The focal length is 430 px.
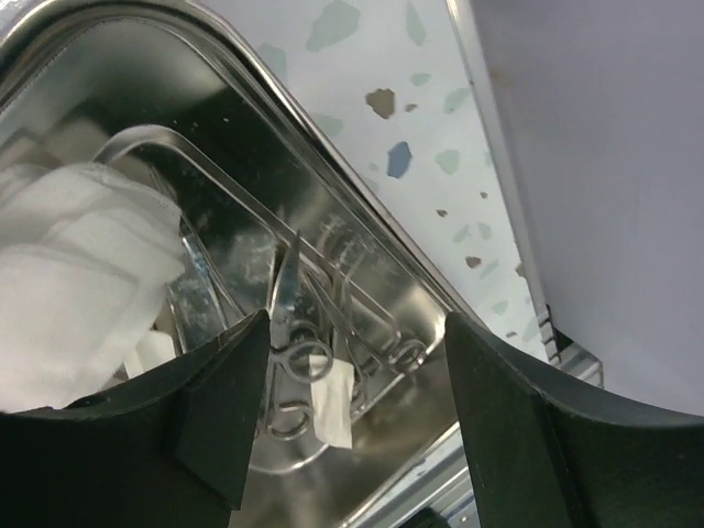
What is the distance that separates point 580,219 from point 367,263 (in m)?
0.130

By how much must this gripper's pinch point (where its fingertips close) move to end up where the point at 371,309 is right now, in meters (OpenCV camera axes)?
(0.007, 0.002, 0.077)

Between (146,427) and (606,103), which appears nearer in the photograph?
(146,427)

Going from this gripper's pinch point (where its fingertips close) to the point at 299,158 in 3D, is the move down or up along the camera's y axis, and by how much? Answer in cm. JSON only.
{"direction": "up", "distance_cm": 6.1}

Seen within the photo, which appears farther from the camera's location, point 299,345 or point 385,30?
point 299,345

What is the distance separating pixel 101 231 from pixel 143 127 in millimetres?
37

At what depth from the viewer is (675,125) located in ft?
0.512

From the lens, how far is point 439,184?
20.3cm

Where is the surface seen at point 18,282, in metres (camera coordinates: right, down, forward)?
(-0.100, 0.003, 0.125)

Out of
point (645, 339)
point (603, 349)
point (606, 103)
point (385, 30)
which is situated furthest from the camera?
point (603, 349)

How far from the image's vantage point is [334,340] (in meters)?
0.226

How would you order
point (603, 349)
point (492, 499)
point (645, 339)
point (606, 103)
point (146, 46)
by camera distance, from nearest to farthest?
point (492, 499) < point (146, 46) < point (606, 103) < point (645, 339) < point (603, 349)

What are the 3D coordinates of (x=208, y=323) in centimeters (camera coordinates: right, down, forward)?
(-6.6, 2.3, 18.7)

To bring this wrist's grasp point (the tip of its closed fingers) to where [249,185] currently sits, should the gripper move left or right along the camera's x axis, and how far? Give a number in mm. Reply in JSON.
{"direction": "left", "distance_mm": 41}

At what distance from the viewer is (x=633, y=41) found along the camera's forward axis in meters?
0.147

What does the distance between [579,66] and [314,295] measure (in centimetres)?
14.8

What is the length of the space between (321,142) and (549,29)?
0.103 metres

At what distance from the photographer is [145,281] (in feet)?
0.476

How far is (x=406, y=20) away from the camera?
0.513 feet

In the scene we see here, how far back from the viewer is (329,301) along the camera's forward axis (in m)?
0.210

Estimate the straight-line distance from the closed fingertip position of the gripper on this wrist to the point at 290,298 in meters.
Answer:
0.059

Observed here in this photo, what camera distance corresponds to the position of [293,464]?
10.37 inches

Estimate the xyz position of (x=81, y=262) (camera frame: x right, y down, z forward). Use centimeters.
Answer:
(-8.4, -0.3, 12.9)

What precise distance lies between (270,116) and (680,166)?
0.158m

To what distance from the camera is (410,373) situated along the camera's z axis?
0.265m

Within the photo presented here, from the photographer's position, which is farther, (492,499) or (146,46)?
(146,46)

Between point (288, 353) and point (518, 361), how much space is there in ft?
0.452
